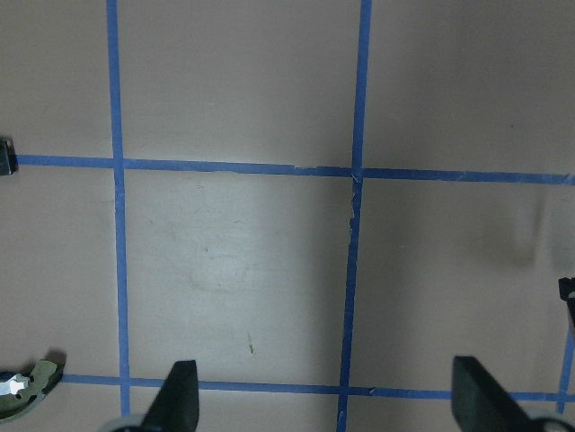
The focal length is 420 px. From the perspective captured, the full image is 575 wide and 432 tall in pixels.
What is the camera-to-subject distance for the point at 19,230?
17.01 inches

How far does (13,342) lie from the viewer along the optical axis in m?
0.45

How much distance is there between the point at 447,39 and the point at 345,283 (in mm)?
259

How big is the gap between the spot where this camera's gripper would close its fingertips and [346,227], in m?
0.28

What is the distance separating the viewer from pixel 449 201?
422 millimetres

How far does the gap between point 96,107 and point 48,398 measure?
1.066 ft

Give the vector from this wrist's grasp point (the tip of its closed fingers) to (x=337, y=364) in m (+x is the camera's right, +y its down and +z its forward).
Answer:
(0.039, 0.103, 0.294)

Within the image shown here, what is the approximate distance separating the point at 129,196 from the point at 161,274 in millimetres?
87

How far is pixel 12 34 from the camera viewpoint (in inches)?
15.69

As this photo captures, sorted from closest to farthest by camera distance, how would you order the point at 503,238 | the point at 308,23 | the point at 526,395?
the point at 308,23 → the point at 503,238 → the point at 526,395

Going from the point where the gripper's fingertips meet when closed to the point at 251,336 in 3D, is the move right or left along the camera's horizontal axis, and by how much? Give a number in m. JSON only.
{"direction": "left", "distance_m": 0.054}

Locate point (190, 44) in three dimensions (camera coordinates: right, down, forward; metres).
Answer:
(-0.095, -0.165, 0.399)

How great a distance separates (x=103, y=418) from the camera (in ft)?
1.54

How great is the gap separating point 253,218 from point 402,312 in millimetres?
186

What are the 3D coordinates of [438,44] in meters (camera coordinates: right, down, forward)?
(0.142, -0.165, 0.396)

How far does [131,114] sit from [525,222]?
41.0cm

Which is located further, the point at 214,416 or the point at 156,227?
the point at 214,416

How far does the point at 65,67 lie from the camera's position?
0.40 m

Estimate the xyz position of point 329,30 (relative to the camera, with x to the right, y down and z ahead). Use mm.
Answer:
(37, -178, 395)

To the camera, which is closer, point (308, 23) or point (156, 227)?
point (308, 23)

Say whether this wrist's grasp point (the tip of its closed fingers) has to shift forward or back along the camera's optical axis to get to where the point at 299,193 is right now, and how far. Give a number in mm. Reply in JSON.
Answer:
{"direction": "forward", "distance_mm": 262}

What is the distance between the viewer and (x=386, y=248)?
16.98 inches

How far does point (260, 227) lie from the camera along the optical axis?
42.9cm

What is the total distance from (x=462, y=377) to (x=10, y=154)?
1.490 ft

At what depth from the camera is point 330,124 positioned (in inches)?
16.14

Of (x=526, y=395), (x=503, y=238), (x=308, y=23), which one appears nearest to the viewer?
(x=308, y=23)

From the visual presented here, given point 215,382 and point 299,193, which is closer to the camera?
point 299,193
